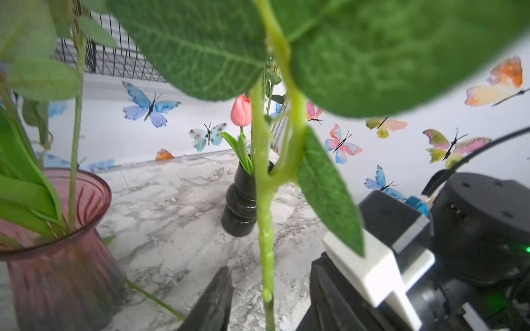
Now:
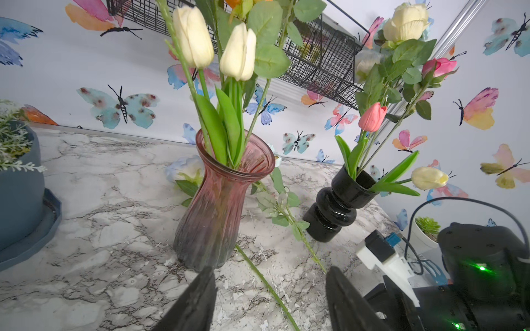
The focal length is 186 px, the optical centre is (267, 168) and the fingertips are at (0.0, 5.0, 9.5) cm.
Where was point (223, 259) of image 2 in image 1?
[108, 315]
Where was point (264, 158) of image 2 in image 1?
[95, 190]
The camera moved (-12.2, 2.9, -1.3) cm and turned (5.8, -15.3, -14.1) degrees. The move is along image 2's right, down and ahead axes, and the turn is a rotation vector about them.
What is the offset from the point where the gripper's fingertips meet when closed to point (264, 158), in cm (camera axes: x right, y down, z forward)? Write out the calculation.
Match in image 1: (95, 190)
Lens distortion: small
Without the rotation = (95, 190) rotated by (-5.8, 15.3, 14.1) degrees = (167, 173)
Disparity in x = 167 - 264 = -97 px
Pixels from centre = 167 - 267 = -100 px
Depth = (focal length * move right - pixels from centre * move ahead) / disparity = (186 * (-12.2) - (-100) * (-1.3)) / (-97) = (-2269.2 - 130) / (-97) = -2399.2 / (-97) = 24.7 cm
Right of the camera = (x - centre x) * depth / focal length = (264 - 267) * 24.7 / 186 = -0.4 cm
Down from the camera = (y - centre y) * depth / focal length = (158 - 168) * 24.7 / 186 = -1.3 cm
Offset = (right, down, depth) - fingertips = (-0.4, -1.3, 24.7) - (0.0, 5.0, 9.5) = (-0.4, -6.3, 15.2) cm
If I closed now, would that point be between the fingertips? no
